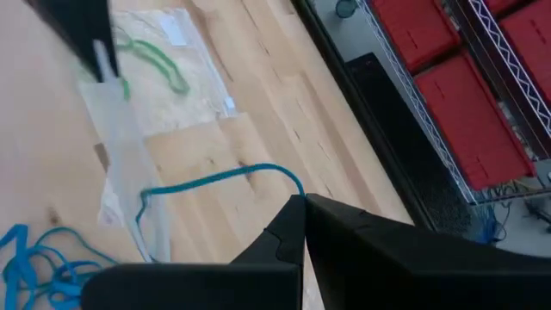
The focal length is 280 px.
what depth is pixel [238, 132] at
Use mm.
Estimated at 349 millimetres.

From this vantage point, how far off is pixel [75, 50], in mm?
118 millimetres.

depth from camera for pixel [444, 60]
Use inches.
Roughly 45.9 inches.

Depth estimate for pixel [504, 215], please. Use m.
I'd estimate 1.942 metres.

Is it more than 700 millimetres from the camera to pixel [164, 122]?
no

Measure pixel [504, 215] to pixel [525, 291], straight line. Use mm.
Straight line: 2506 millimetres.

